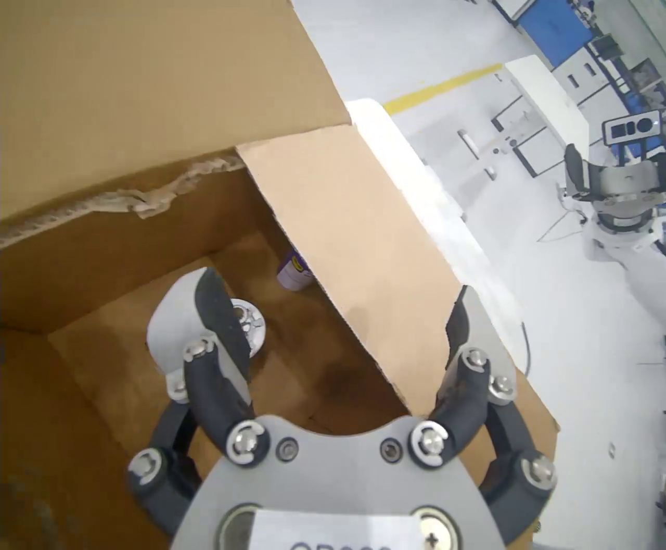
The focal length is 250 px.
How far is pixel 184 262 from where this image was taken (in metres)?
0.264

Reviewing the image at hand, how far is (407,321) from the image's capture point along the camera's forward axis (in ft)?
0.622

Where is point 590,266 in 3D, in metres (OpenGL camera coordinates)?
(2.646, 0.090, -2.451)

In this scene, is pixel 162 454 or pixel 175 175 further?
pixel 175 175

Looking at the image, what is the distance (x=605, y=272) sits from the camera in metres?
2.600

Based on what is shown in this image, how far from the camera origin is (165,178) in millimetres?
144

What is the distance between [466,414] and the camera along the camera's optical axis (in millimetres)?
66

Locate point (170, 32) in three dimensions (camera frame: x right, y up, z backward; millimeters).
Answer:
(-108, 155, -145)

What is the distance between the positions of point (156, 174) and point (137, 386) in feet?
0.651

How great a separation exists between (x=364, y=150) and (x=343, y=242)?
0.312 ft

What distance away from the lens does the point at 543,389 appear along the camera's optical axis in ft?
5.238

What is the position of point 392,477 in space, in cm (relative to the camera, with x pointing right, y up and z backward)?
(1.2, -4.5, -5.3)

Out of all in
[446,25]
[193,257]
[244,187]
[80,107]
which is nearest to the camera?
[80,107]

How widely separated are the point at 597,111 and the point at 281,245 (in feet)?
9.372

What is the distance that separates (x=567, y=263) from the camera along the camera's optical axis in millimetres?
2216

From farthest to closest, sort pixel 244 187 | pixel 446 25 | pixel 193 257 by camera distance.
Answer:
pixel 446 25 > pixel 193 257 > pixel 244 187

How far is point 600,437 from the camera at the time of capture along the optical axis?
174.9cm

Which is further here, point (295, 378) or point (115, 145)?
point (295, 378)

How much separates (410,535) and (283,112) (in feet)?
0.752

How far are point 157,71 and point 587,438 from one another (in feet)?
9.398

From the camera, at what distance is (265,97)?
0.584ft

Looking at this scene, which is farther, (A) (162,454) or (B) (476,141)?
(B) (476,141)

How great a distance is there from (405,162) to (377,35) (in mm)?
2122
